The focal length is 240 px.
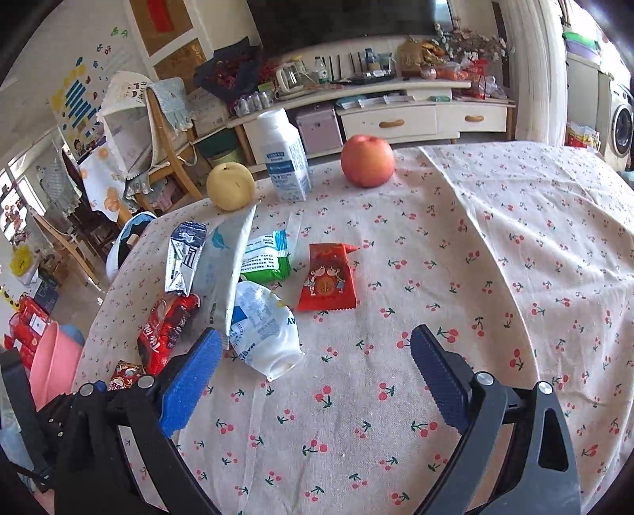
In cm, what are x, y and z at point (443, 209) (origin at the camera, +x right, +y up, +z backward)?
(15.0, 6.3, -26.1)

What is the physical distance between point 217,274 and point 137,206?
1.598 meters

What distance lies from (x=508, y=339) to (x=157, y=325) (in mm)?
334

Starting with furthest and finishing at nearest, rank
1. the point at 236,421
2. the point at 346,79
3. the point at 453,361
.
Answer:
the point at 346,79, the point at 236,421, the point at 453,361

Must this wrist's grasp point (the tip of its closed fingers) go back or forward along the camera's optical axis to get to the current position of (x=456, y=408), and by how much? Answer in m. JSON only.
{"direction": "back", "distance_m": 0.069}

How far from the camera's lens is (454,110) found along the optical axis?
1055 mm

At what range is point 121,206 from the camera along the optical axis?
1.072 metres

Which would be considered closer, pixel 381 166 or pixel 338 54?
pixel 381 166

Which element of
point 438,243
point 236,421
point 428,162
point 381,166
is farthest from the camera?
point 428,162

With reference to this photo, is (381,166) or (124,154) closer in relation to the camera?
(381,166)

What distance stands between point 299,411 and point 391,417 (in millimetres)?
68

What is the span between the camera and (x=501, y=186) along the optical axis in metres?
0.264

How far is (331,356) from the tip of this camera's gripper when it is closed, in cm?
7.0

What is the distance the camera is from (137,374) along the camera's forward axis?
0.659 ft

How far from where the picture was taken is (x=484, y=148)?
34.2cm

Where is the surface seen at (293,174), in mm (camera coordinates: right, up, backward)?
(-35, 120, -319)

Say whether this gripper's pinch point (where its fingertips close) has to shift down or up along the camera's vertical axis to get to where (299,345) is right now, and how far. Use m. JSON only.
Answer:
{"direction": "down", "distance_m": 0.028}

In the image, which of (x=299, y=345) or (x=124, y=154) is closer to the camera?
(x=299, y=345)

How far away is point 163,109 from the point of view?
0.920m

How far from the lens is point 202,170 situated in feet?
4.996

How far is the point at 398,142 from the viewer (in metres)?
1.248

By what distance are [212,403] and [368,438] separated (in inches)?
5.33

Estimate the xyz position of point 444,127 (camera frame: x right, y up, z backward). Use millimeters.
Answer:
(745, 798, -1142)

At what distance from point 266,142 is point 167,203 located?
1.751 meters

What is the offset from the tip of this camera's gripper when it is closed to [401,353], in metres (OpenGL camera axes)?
(0.062, -0.034, -0.042)

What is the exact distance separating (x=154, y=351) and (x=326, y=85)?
4.959 feet

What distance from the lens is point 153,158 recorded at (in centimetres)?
108.2
